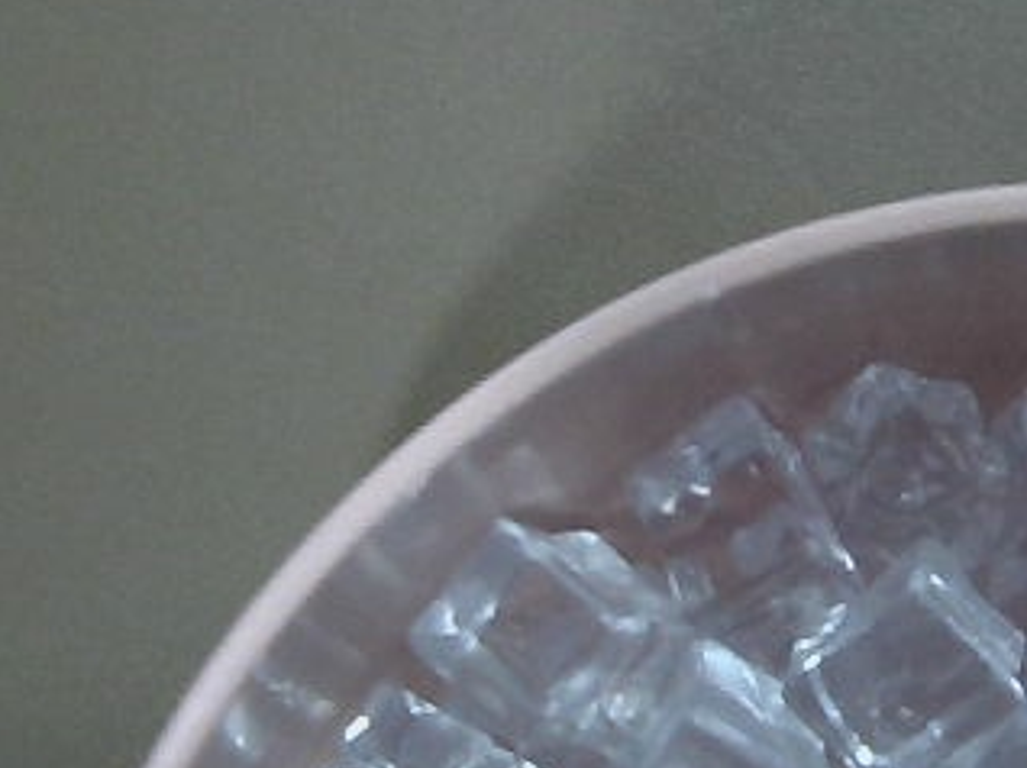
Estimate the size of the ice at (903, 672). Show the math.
Actual size ≈ 2.7 cm
Opposite edges: (821, 733), (990, 610)
Apparent size = √((990 - 821)² + (733 - 610)²) = 209 px
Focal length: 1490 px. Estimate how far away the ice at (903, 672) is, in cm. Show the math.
Depth = focal length · actual size / apparent size = 1490 · 2.7 / 209 = 19.2 cm
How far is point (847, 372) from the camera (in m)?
0.191
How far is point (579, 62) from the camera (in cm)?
23.3
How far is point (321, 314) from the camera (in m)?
0.230
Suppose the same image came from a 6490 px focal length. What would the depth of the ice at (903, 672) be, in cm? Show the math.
Depth = focal length · actual size / apparent size = 6490 · 2.7 / 209 = 83.8 cm
